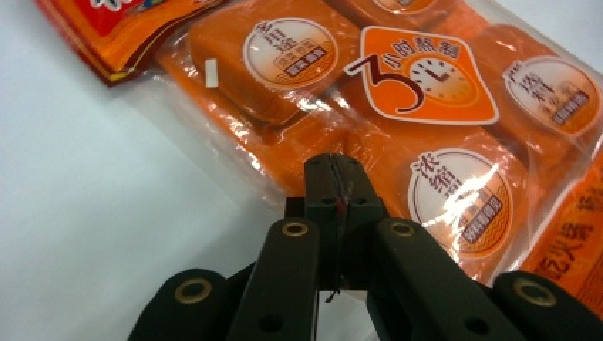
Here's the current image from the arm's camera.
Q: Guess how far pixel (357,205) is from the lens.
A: 7.7 cm
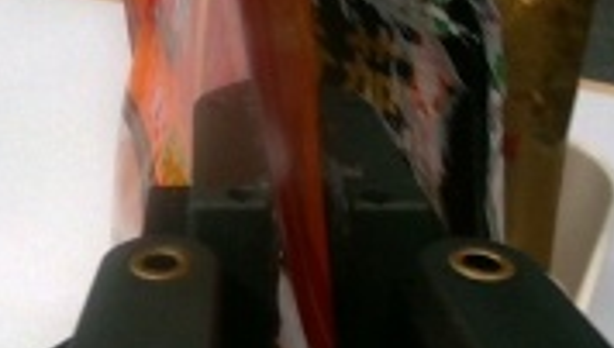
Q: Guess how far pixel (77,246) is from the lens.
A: 37.5 cm
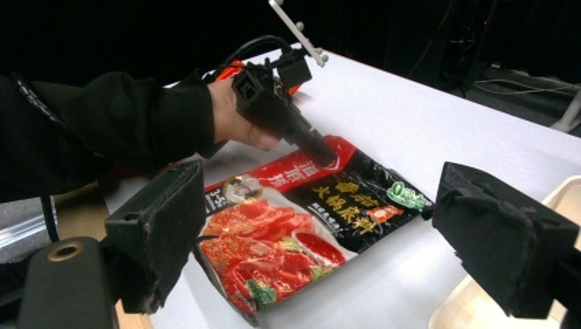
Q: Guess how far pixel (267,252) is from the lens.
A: 24.8 cm
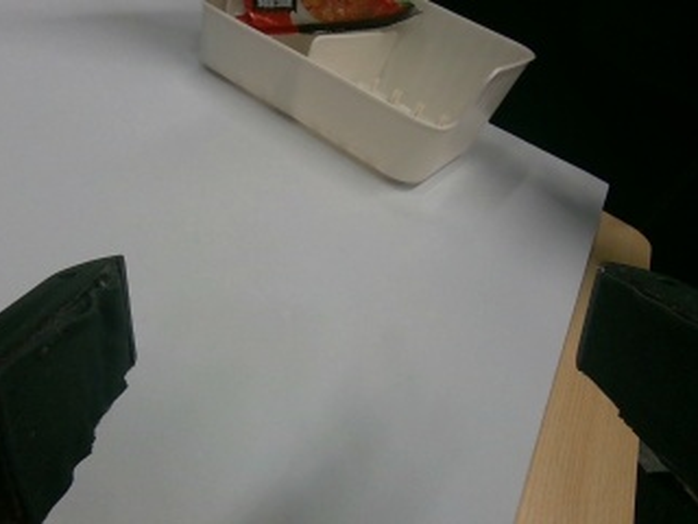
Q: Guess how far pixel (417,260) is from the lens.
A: 28.2 cm
